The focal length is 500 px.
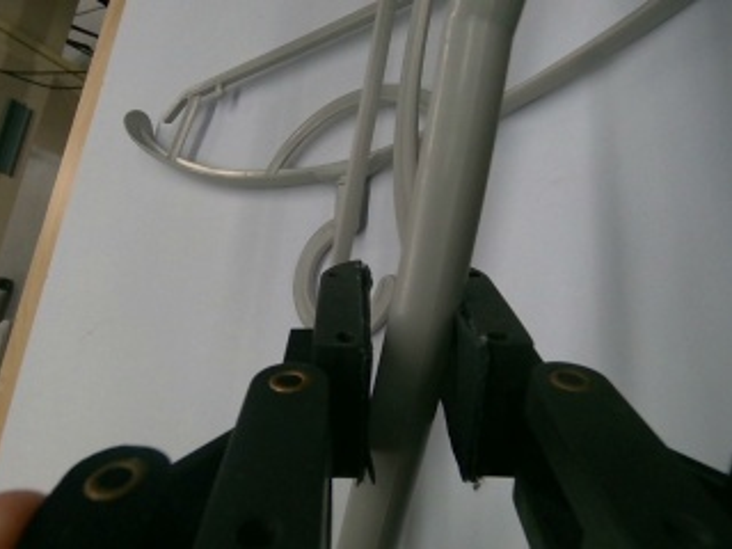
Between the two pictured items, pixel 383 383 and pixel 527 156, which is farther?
pixel 527 156

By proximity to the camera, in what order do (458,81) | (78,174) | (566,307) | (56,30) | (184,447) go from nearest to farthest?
(458,81) → (566,307) → (184,447) → (78,174) → (56,30)

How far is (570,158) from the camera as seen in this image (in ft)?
0.658

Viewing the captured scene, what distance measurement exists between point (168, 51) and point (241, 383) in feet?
1.016

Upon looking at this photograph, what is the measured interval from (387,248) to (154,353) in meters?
0.180

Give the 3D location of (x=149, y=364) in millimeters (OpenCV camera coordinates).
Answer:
(-141, 59, 316)

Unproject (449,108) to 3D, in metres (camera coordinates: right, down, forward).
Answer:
(0.014, -0.027, 0.081)

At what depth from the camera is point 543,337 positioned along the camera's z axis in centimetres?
18.8

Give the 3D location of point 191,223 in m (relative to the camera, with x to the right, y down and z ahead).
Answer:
(-0.119, -0.035, 0.331)

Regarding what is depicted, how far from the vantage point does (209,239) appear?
316 millimetres

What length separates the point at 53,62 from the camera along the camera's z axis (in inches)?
55.43

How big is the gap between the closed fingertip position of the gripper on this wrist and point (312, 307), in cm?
14.1

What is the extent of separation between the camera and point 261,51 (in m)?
0.339

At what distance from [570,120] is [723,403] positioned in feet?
0.384

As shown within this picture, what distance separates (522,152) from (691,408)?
0.375 ft

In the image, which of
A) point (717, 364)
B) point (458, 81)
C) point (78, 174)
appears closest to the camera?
point (458, 81)

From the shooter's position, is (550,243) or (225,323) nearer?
(550,243)

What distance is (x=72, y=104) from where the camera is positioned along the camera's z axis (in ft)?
5.040

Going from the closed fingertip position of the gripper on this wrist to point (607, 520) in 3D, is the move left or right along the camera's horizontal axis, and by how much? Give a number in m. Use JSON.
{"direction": "right", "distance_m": 0.018}

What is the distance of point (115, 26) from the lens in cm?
53.4

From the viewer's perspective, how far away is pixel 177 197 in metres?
0.349

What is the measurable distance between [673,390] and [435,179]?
129 mm

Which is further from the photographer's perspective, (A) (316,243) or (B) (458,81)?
(A) (316,243)

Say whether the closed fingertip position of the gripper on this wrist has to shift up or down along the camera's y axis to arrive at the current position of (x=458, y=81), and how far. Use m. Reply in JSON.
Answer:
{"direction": "up", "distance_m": 0.038}

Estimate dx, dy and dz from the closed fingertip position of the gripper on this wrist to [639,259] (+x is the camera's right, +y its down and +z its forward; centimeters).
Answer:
(9.0, -1.2, 6.5)

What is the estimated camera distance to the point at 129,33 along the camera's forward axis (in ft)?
1.560

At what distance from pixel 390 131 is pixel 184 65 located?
0.766ft
